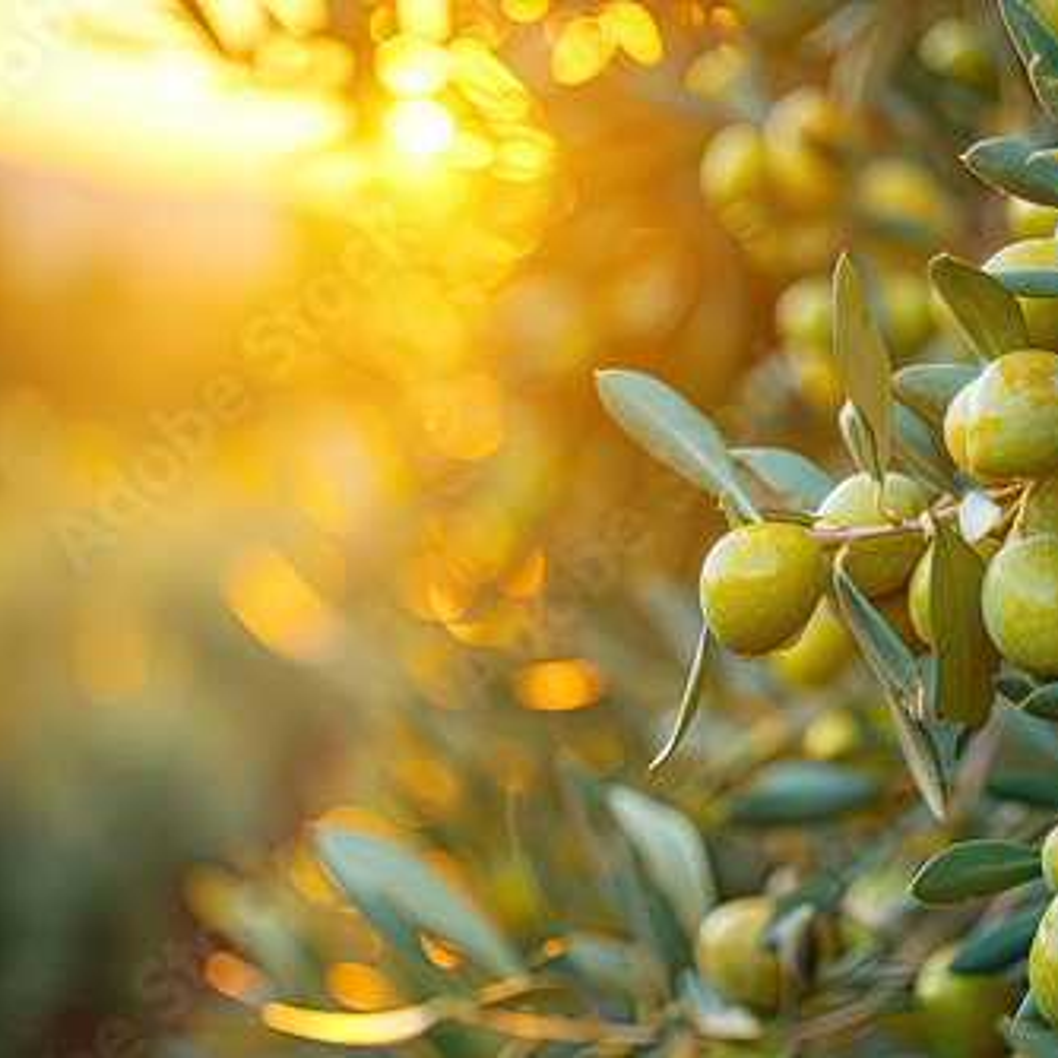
[INFO] the narrow green leaf at [863, 365] distance from lens: 27.5 centimetres
[INFO] the narrow green leaf at [863, 365] width (real): 0.8 centimetres
